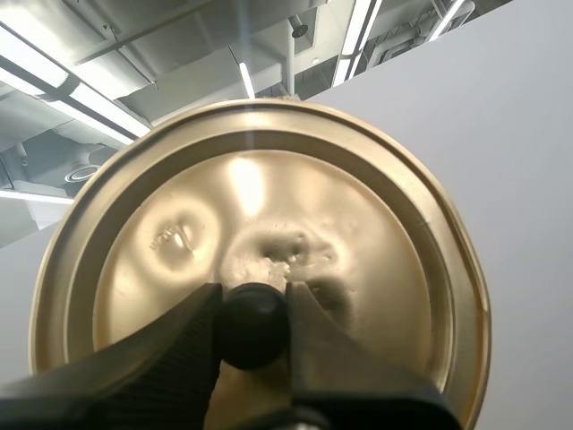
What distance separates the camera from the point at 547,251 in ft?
0.956

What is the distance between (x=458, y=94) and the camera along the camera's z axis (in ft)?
0.978

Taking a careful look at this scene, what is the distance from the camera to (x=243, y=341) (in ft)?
0.363

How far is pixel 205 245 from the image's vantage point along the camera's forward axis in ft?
0.461

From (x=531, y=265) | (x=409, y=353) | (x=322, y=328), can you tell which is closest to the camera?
(x=322, y=328)

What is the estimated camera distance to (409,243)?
140 millimetres

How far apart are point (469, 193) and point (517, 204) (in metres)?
0.042

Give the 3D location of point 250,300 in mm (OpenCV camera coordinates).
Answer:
(-14, 29, 113)

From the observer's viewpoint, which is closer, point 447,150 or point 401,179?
point 401,179

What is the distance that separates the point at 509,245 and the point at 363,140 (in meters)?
0.227

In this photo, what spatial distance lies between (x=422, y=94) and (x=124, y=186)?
0.258 metres

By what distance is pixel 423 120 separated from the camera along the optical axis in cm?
29.9

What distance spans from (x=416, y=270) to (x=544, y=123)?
24.8 cm

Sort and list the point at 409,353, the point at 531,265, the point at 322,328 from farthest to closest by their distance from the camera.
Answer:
the point at 531,265 > the point at 409,353 > the point at 322,328

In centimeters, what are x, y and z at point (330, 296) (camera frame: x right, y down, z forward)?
(1.5, 3.2, 13.5)

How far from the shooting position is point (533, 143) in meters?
0.294

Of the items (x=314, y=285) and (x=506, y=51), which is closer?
(x=314, y=285)

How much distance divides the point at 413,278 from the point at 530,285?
0.220m

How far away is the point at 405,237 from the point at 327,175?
0.041m

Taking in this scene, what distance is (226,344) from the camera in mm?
111

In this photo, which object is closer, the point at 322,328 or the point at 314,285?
the point at 322,328

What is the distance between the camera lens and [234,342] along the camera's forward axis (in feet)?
0.364

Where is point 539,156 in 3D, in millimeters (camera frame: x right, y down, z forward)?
(210, -48, 293)
